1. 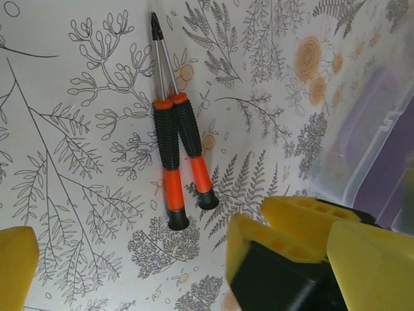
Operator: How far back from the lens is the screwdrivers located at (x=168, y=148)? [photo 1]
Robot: about 7.3 inches
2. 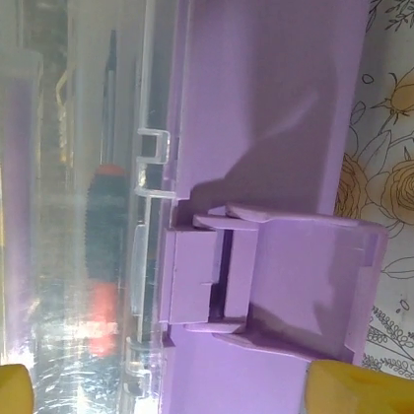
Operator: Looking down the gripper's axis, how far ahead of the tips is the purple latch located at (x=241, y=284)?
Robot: about 1.4 inches
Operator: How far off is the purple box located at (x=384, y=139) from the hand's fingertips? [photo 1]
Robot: about 10.8 inches
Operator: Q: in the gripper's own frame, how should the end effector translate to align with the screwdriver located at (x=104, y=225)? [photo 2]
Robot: left by 0.8 inches and up by 0.9 inches
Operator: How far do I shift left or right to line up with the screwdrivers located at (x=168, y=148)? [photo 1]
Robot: left by 0.3 inches
